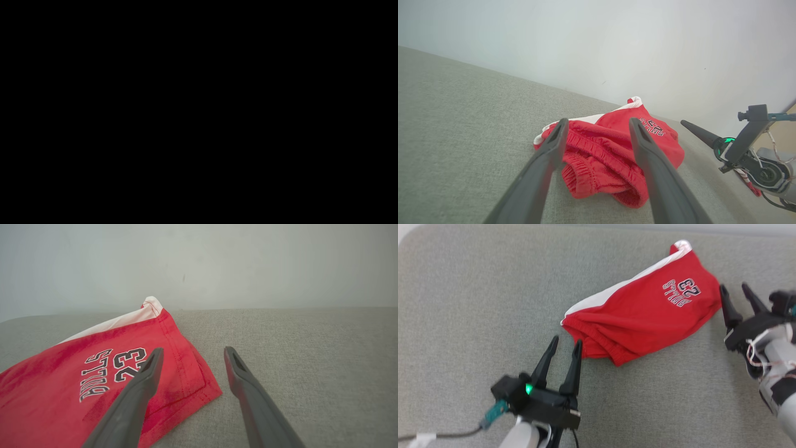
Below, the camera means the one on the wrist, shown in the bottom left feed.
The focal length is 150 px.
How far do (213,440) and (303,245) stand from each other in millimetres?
345

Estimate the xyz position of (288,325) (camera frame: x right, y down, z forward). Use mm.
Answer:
(109, -28, 185)

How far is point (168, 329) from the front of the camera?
183 millimetres

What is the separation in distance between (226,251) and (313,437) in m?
0.32

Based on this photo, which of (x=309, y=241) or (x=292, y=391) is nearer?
(x=292, y=391)

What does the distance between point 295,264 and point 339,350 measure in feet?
0.74

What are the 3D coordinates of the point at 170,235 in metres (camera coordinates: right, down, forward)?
(-0.058, -0.225, 0.299)

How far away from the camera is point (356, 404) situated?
0.352 feet

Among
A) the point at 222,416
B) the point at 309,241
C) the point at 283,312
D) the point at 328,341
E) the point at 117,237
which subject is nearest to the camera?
the point at 222,416

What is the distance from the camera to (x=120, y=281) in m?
0.39

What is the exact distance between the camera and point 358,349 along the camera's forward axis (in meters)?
0.14

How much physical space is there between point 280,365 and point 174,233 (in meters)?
0.31

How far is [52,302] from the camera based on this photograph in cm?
50.1

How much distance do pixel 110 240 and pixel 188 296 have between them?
0.681ft

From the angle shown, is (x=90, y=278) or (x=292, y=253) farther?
(x=90, y=278)

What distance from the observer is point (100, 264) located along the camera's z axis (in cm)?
37.2

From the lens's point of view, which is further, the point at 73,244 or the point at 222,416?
the point at 73,244

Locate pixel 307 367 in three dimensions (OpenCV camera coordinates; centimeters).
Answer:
(9.9, 1.8, 13.7)

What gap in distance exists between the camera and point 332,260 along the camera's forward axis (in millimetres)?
271

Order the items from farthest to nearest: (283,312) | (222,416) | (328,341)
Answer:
(283,312) > (328,341) > (222,416)

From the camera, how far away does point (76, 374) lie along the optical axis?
149 millimetres

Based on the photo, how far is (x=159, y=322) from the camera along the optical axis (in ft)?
0.63
